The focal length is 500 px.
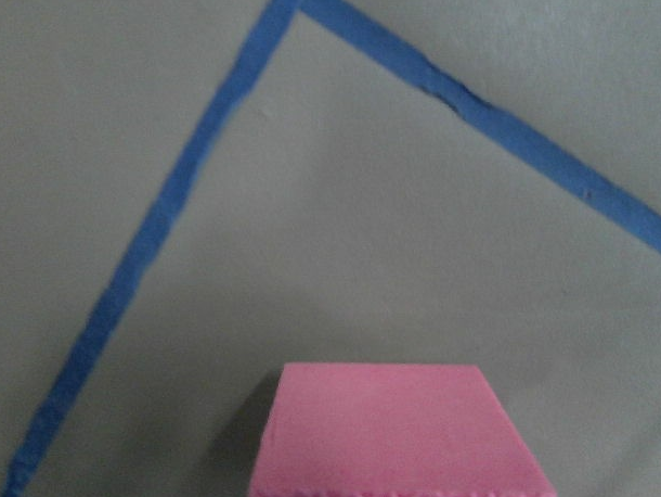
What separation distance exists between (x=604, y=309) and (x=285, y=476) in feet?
0.405

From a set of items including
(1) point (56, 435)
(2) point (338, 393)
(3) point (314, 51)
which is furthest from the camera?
(1) point (56, 435)

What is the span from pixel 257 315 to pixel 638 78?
14.5cm

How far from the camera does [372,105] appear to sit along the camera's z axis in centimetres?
16.0

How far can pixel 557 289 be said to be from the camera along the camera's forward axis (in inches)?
6.57

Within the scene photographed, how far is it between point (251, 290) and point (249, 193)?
3.3cm

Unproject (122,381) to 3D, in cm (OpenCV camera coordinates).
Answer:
(-7.3, 4.7, 17.8)

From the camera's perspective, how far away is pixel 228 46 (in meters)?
0.159

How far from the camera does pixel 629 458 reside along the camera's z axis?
0.574 feet

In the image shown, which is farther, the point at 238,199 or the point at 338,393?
the point at 238,199

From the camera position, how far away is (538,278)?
167mm

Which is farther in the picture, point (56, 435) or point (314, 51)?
point (56, 435)

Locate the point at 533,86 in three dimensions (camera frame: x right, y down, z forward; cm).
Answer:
(6.4, -5.1, 15.7)

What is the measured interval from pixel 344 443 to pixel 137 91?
0.411ft

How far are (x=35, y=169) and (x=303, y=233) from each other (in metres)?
0.092

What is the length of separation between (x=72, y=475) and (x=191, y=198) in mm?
112

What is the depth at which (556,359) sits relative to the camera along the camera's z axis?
0.559 ft

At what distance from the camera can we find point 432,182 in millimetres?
163

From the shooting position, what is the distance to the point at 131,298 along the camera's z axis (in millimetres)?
173

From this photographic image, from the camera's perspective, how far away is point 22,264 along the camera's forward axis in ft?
0.568

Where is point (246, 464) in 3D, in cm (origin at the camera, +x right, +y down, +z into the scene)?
(-3.0, 7.8, 18.0)

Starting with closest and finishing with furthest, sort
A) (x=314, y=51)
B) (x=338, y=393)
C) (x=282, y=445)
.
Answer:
(x=282, y=445), (x=338, y=393), (x=314, y=51)

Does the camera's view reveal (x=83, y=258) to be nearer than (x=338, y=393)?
No
